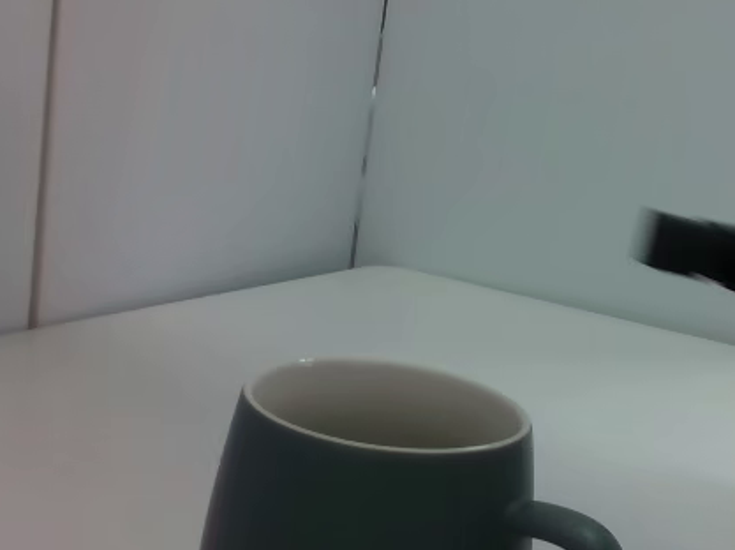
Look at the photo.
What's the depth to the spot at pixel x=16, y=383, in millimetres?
543 mm
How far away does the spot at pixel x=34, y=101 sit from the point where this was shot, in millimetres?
587 mm
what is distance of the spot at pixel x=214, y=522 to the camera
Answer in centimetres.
28.6 cm
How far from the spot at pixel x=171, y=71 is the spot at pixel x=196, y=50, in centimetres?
2.7 cm
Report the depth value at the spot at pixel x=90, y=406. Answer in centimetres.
52.3 cm
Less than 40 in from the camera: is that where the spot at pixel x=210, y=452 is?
yes
